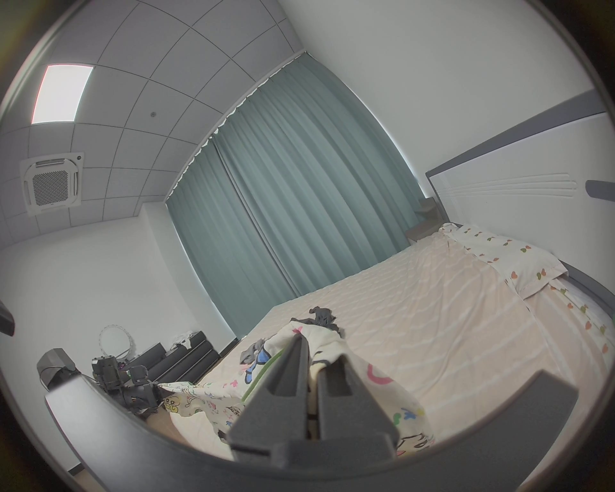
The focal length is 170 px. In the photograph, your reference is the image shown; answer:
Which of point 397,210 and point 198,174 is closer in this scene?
point 397,210

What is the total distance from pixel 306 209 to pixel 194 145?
1969 millimetres

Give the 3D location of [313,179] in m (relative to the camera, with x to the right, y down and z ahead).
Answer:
(0.062, -0.688, 1.633)

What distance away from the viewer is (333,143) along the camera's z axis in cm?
149.3

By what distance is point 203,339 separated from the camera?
2.085m

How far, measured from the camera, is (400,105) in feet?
2.503

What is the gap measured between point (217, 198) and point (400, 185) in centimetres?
222.5

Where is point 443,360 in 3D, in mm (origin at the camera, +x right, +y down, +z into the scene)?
(355, 297, 300)

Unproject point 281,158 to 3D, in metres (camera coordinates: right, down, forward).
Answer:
(-0.282, -0.964, 1.681)

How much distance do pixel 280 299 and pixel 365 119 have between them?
2.267m

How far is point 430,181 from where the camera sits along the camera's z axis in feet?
3.379

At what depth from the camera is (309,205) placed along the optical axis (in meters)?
1.704

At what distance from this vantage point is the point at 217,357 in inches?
82.16

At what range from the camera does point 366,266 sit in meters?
1.662

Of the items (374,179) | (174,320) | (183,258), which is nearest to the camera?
(374,179)

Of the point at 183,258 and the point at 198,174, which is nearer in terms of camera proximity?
the point at 198,174

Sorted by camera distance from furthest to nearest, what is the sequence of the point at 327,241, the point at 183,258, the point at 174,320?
the point at 183,258
the point at 174,320
the point at 327,241

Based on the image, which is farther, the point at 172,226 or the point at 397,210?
the point at 172,226

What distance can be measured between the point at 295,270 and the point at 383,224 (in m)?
1.088

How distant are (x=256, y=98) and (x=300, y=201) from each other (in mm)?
1504

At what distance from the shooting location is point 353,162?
1.485 metres

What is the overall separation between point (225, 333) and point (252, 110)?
332.8 cm

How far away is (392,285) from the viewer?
2.824ft
